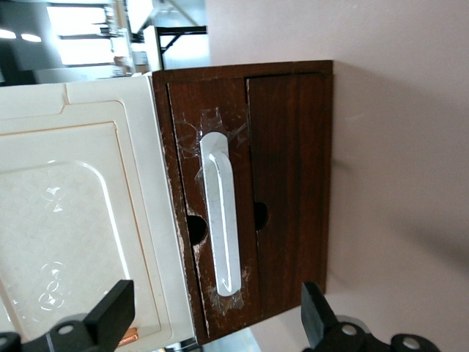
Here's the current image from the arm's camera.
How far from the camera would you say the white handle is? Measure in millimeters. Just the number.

319

